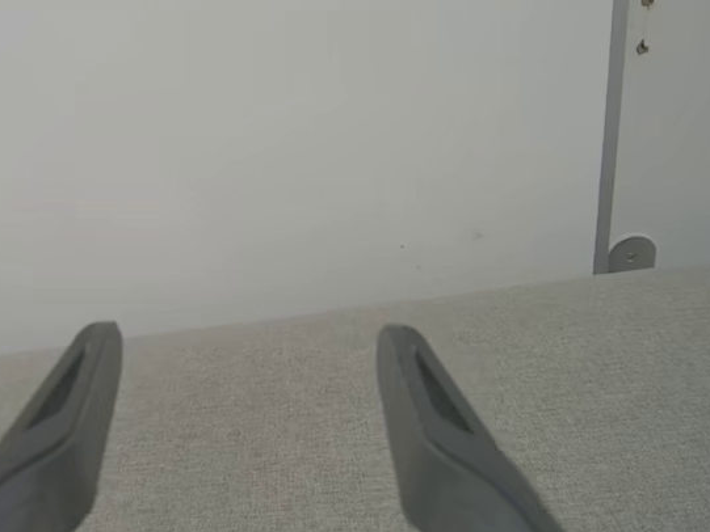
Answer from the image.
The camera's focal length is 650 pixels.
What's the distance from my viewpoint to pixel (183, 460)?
Looks like 308 millimetres.

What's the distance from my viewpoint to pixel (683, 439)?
Looks like 304 millimetres.

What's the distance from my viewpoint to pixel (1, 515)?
Looks like 69 millimetres.

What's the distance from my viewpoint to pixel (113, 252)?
Looks like 553 millimetres.

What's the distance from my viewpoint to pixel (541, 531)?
Looks like 72 millimetres.

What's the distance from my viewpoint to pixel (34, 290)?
Looks like 562 millimetres.

